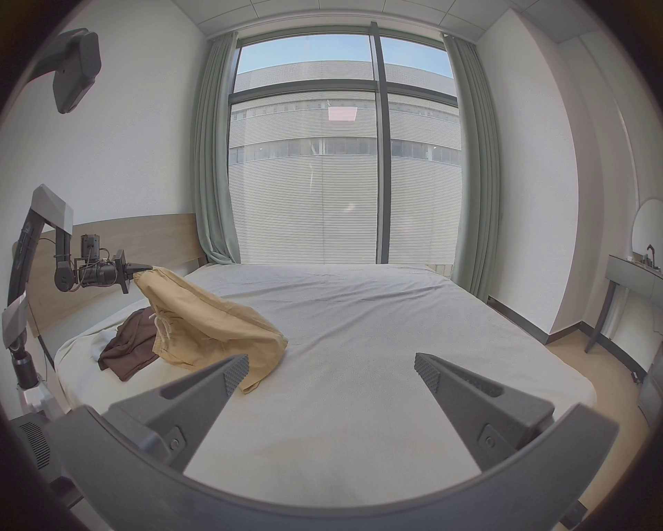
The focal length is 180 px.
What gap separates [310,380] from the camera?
0.40 m

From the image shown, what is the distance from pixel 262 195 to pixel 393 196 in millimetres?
1145

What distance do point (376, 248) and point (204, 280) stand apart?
1402mm

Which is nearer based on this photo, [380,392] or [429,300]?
[380,392]

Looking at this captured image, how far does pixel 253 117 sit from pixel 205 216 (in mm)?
1035

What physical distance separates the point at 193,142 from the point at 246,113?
56.8 cm

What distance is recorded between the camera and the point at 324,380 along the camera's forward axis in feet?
1.31

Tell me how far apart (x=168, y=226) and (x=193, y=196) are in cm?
40.2

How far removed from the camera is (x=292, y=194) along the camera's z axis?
1.50 metres

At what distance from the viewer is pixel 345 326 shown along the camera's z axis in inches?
24.86

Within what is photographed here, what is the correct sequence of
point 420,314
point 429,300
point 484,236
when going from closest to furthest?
point 420,314
point 429,300
point 484,236

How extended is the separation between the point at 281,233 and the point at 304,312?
103.3 centimetres

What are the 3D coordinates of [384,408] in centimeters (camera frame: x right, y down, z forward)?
(11.5, 30.6, 31.1)

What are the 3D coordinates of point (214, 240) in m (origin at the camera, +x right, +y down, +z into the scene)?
(-1.010, -0.223, 1.377)

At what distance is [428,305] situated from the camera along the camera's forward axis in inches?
29.83

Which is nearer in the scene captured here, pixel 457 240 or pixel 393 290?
pixel 393 290

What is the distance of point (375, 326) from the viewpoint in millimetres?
622

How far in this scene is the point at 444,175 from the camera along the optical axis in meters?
1.32

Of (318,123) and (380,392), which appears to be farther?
(318,123)

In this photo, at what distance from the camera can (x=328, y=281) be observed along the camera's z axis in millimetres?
1091

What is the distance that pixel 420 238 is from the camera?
1459mm

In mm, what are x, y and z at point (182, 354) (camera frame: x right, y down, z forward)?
(-461, 276, 422)

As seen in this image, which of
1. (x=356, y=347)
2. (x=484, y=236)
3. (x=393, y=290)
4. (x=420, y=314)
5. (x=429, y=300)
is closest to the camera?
(x=356, y=347)
